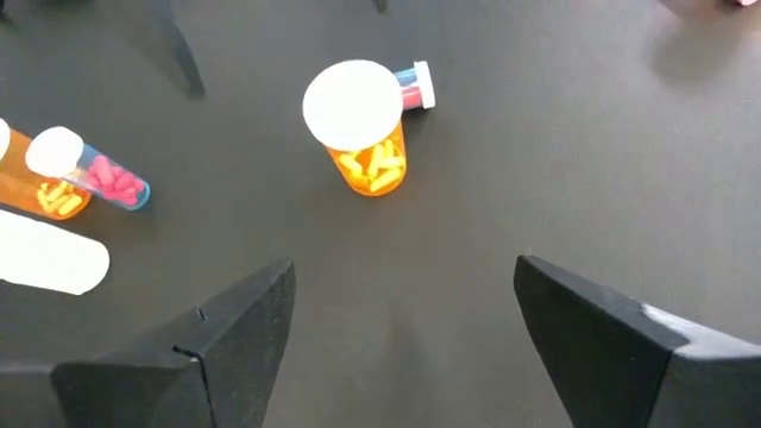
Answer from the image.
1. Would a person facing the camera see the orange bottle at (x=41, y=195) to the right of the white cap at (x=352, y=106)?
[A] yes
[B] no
A
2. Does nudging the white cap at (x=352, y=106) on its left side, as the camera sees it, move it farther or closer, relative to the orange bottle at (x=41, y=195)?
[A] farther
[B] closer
A
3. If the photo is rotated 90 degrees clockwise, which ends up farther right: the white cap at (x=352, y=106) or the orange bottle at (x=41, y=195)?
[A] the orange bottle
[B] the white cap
B
